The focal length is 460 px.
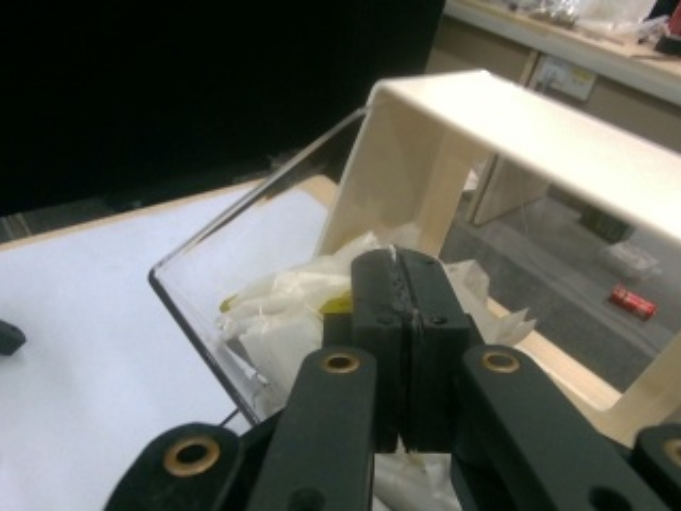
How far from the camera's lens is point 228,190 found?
549mm

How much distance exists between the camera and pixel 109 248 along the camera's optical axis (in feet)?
1.439

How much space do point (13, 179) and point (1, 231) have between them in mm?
626

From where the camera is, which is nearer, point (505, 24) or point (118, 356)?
point (118, 356)

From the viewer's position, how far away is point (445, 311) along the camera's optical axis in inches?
3.31

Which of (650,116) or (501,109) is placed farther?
(650,116)

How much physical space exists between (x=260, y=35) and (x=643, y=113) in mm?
1023

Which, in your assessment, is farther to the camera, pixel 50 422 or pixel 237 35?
pixel 237 35

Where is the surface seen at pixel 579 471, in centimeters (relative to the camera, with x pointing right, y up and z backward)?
(2.6, -2.3, -4.9)

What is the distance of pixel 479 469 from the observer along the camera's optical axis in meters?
0.071

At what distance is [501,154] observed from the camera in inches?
5.36

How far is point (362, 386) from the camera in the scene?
6.5 centimetres

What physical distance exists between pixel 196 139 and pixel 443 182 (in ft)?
2.659

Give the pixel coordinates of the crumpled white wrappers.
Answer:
(292, 309)

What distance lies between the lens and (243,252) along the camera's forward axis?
158mm

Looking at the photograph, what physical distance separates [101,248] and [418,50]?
87.8 cm

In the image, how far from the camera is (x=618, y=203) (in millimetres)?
118

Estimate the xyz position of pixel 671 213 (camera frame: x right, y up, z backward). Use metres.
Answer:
(0.086, 0.011, -0.118)
